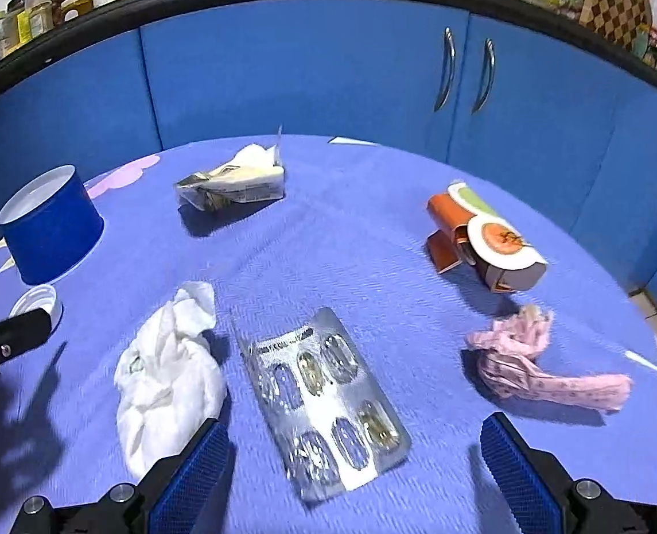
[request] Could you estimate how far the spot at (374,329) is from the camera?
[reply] The depth is 15.8 centimeters.
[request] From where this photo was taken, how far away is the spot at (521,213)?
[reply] Looks like 23.5 centimeters.
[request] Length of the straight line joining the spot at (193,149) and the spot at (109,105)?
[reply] About 13.7 centimeters, straight-line.
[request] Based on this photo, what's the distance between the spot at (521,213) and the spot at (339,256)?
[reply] It comes to 14.8 centimeters.
